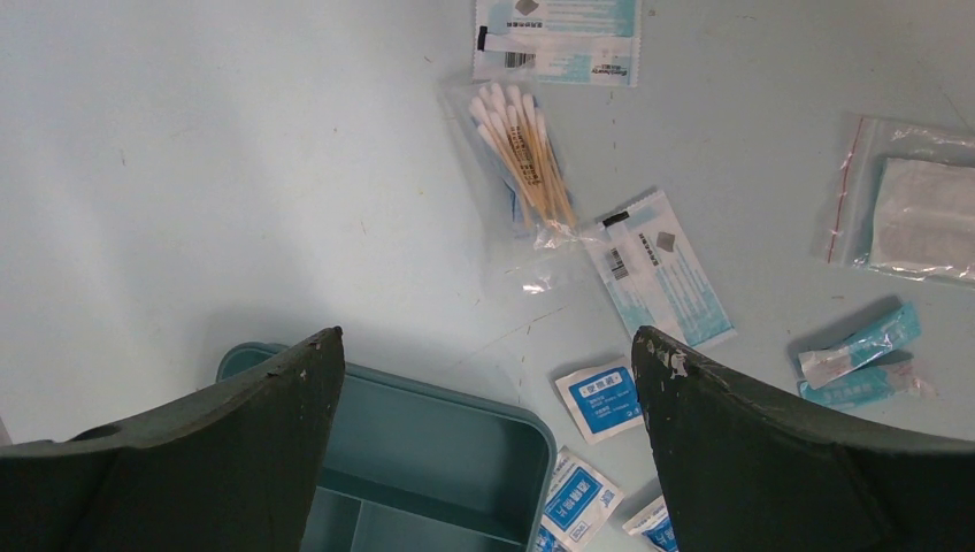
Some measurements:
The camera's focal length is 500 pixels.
Input: Given that the plastic-wrapped white packet near (x=597, y=390) won't move, must the teal divided tray near (x=435, y=477) go left or right to reach it?
Options: left | right
Output: right
Input: If someone slid the plastic-wrapped white packet near (x=597, y=390) over to the teal divided tray near (x=435, y=477), would it travel up or down in the frame?
Options: up | down
Output: down
